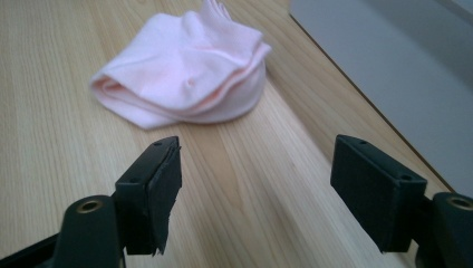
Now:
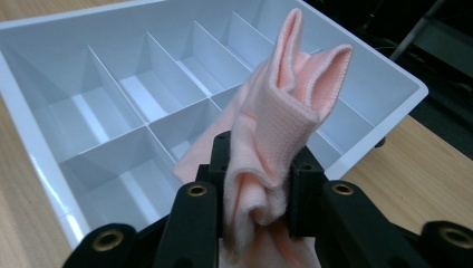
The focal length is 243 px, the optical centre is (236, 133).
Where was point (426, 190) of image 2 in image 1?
out of view
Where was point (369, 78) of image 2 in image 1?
out of view
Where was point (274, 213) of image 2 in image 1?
moved
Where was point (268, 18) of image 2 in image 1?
out of view
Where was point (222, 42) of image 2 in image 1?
out of view
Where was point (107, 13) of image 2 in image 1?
out of view
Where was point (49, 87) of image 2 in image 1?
out of view
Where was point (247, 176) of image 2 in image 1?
moved
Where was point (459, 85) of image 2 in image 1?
out of view
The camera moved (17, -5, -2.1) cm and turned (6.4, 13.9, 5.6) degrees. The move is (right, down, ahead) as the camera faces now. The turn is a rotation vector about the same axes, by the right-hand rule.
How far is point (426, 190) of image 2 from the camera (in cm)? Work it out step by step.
Same point in image 1: out of view, so can't triangulate
Depth ≈ 26.6 cm
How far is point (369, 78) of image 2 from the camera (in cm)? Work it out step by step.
Same point in image 1: out of view, so can't triangulate
Depth ≈ 27.2 cm
